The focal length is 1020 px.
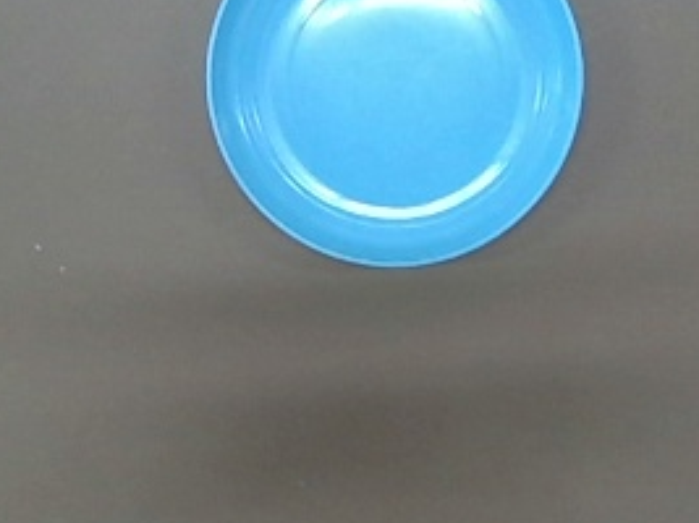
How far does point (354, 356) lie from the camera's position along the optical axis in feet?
1.910

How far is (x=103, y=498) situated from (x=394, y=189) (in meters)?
0.250

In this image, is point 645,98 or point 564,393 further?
point 564,393

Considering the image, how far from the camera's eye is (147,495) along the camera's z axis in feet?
1.987

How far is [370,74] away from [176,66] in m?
0.107

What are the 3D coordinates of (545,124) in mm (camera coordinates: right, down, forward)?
(105, -74, 535)

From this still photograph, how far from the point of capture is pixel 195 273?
577 millimetres

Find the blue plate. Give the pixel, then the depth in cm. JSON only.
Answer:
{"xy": [394, 79], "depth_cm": 54.3}

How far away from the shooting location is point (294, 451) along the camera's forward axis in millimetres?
595

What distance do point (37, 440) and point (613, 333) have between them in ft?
1.105

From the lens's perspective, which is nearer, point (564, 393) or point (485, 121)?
point (485, 121)

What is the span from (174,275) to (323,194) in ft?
0.322

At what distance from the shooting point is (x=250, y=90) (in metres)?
0.542

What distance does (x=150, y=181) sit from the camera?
0.568 meters

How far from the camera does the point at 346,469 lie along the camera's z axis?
596 millimetres

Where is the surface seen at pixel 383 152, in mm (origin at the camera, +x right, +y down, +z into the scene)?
(19, -60, 550)

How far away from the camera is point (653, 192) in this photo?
1.820 ft

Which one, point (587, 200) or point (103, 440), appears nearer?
point (587, 200)
